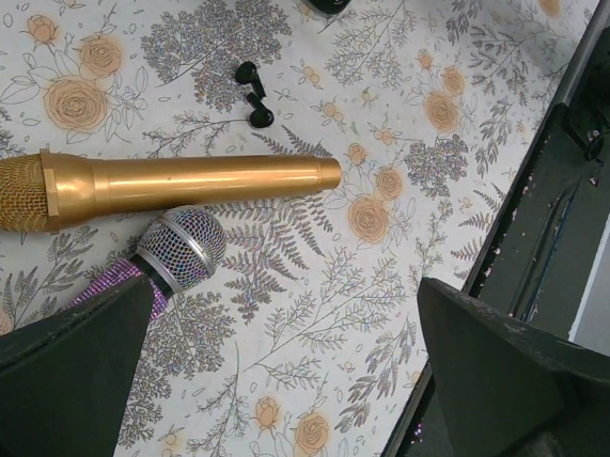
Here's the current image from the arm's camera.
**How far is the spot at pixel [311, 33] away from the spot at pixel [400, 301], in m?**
0.244

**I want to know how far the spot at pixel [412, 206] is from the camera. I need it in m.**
0.415

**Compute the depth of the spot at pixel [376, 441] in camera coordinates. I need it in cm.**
35.6

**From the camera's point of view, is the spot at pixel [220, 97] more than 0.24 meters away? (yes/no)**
Yes

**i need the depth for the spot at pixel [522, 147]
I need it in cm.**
49.8

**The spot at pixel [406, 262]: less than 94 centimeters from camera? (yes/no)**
Yes

